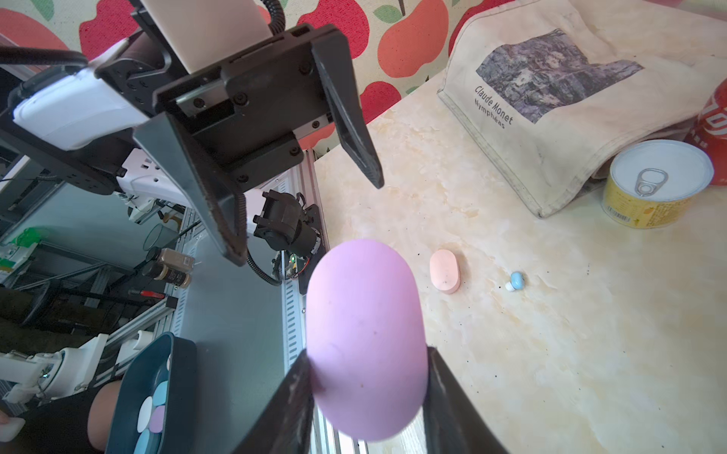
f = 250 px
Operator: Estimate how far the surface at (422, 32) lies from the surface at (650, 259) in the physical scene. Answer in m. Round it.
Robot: roughly 0.60m
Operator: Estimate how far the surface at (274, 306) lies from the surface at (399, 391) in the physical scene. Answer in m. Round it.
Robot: roughly 0.52m
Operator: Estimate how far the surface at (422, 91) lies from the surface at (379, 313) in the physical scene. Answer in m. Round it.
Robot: roughly 0.65m
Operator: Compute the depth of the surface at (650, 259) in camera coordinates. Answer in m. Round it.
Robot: roughly 0.29m
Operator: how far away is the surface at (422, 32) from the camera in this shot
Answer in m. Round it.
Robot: roughly 0.62m
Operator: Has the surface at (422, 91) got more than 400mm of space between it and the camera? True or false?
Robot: true
